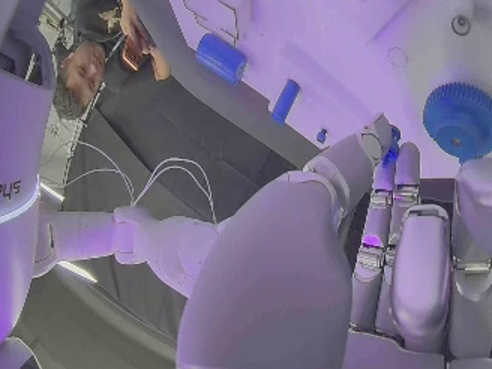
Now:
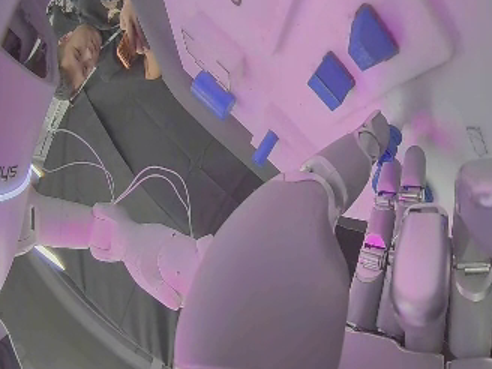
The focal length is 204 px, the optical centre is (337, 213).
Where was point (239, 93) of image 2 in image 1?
[249, 48]
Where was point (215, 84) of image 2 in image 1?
[221, 43]
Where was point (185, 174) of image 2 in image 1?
[206, 168]
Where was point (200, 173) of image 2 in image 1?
[221, 163]
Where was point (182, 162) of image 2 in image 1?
[202, 156]
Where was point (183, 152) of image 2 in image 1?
[203, 146]
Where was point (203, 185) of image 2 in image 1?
[226, 175]
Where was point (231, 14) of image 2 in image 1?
out of view
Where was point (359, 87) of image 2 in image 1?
out of view
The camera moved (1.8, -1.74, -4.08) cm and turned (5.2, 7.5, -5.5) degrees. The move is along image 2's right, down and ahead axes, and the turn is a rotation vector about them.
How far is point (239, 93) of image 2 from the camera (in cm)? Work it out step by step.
Match in image 1: (249, 48)
Lens distortion: too large to triangulate
Depth by eye ≈ 22.8 cm
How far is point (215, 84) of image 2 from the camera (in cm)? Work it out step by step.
Match in image 1: (221, 43)
Lens distortion: too large to triangulate
Depth by eye ≈ 22.1 cm
